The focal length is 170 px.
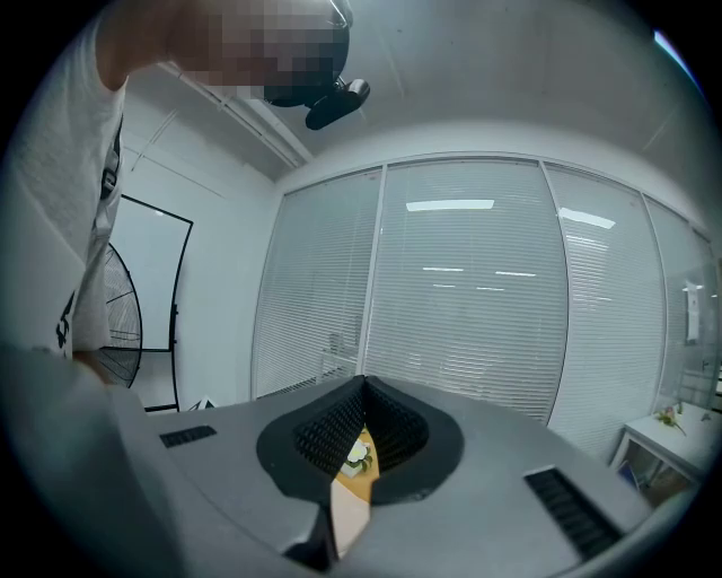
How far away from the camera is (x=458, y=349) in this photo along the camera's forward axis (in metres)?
0.767

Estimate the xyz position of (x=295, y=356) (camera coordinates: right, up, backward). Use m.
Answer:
(-0.501, -0.491, -1.172)

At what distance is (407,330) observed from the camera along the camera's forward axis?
0.892 m

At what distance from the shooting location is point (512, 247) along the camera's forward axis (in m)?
0.732

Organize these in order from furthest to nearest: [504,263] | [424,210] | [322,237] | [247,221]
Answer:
[247,221] → [322,237] → [424,210] → [504,263]

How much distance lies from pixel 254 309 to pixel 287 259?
587mm

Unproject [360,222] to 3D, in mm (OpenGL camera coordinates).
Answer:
(-14, 471, -1146)

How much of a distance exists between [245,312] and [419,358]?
160.7cm

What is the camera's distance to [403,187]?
1.071 metres

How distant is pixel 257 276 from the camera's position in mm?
1506

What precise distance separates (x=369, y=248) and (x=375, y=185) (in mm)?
529

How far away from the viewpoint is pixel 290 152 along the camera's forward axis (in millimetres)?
1463

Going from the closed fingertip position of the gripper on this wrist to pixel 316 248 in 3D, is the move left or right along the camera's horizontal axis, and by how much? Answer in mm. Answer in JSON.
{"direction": "left", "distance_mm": 347}

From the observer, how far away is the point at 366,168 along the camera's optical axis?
3.986ft

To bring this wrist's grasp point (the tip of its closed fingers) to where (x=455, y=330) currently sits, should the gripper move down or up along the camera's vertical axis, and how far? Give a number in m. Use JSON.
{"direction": "down", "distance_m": 0.151}

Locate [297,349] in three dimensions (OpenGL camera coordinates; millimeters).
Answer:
(-481, -437, -1174)

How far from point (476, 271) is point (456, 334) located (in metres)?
0.349

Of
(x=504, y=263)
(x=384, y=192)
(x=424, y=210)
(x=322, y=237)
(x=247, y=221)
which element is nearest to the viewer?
(x=504, y=263)

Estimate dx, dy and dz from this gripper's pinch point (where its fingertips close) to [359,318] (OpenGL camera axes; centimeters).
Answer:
(-1.2, -12.1, -91.1)

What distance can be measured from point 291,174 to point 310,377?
2080 millimetres

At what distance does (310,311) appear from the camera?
118.1 centimetres

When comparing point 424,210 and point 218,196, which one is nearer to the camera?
point 424,210

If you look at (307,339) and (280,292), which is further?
(280,292)

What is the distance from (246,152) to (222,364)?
2.265 metres

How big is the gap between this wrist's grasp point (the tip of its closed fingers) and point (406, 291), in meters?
0.867

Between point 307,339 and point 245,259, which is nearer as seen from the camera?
point 307,339

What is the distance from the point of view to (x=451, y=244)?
87.9 centimetres
